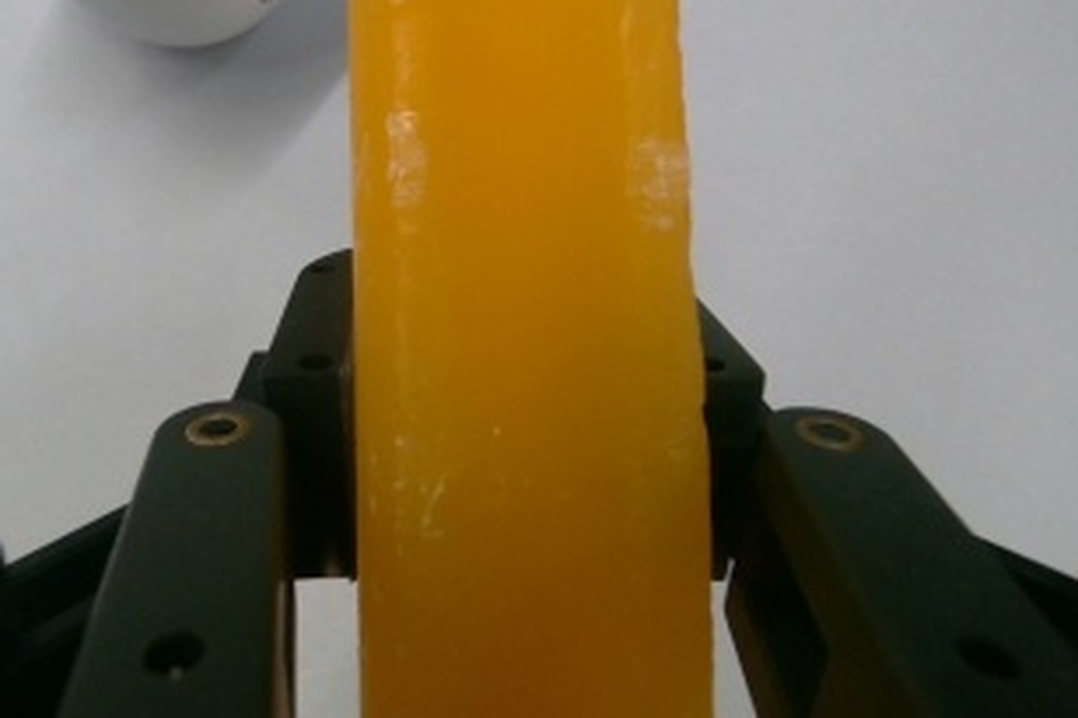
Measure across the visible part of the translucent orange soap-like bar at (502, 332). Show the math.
Physical size ≈ 3.4 cm
Edges: (354, 336), (693, 328)
Size in the image = √((693 - 354)² + (336 - 328)²) = 339 px
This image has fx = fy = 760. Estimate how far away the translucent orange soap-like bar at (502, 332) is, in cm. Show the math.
Distance from the camera = focal length · physical size / size in the image = 760 · 3.4 / 339 = 7.6 cm
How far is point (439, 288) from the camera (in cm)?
7.4
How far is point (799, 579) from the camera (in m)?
0.066
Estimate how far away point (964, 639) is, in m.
0.053
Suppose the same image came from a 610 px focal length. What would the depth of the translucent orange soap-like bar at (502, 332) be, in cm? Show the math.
Distance from the camera = focal length · physical size / size in the image = 610 · 3.4 / 339 = 6.1 cm
